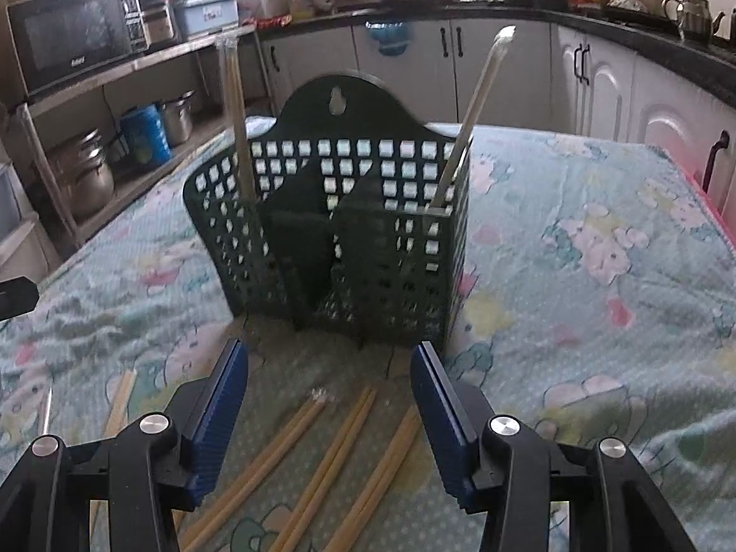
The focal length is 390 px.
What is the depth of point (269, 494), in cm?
18.0
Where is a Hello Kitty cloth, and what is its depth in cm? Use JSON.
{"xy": [613, 311], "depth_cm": 22.9}
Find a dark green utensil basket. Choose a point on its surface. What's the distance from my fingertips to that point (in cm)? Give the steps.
Where the fingertips would meet: pixel (333, 361), depth ≈ 12.9 cm
Dark green utensil basket: pixel (340, 246), depth ≈ 21.9 cm
Ahead = object depth - fingertip depth = 21.9 - 12.9 = 9.0 cm
Right of the fingertips ≈ 0.5 cm
Down from the fingertips ≈ -4.2 cm
Straight-line distance = √(ahead² + right² + down²) = √(9.0² + 0.5² + (-4.2)²) = 9.9 cm
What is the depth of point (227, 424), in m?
0.10
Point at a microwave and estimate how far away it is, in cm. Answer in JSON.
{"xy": [44, 38], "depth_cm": 65.6}
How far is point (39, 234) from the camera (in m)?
0.78
